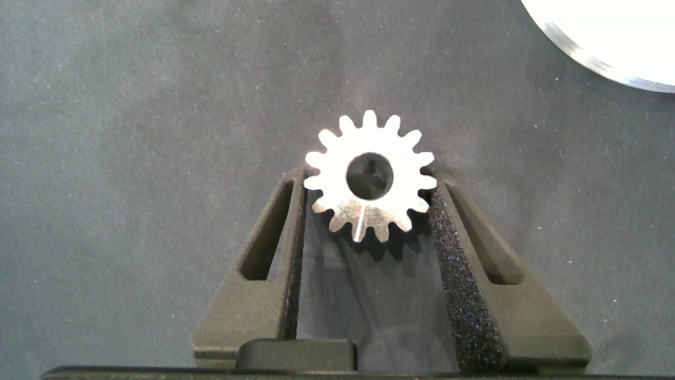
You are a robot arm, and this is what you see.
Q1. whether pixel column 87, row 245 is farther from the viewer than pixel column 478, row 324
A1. yep

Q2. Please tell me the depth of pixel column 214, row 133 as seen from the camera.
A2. Depth: 139 mm.

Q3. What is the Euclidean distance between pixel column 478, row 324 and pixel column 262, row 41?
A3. About 125 mm, straight-line.

